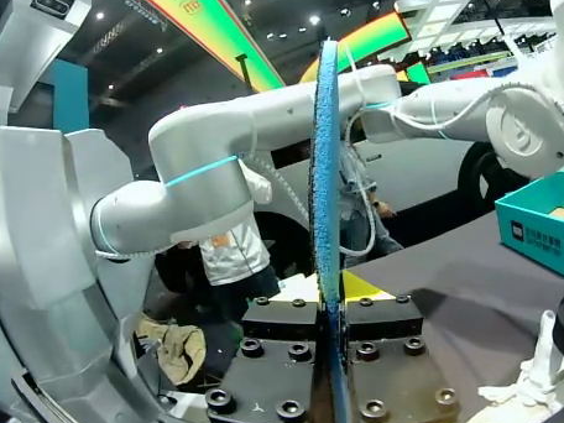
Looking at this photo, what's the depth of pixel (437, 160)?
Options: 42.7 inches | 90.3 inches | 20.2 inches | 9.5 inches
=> 90.3 inches
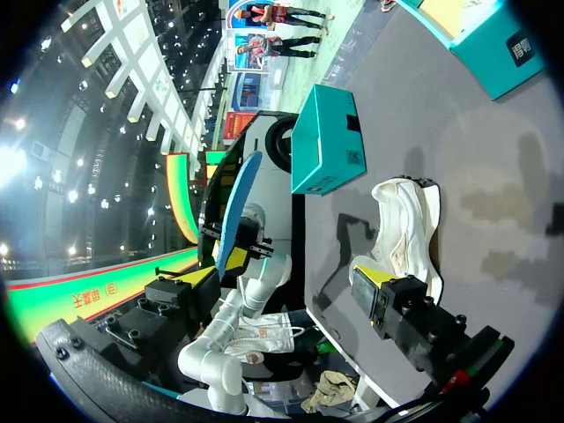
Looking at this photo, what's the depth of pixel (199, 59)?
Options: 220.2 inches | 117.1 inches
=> 220.2 inches
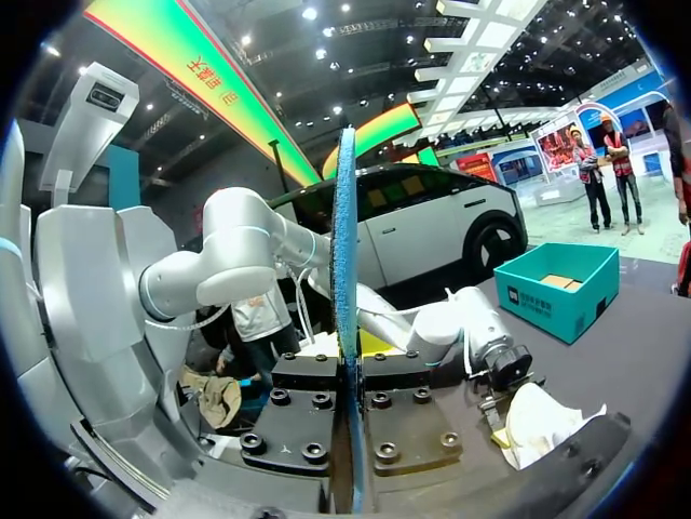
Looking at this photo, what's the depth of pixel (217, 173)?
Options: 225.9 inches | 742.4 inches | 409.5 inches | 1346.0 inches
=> 225.9 inches
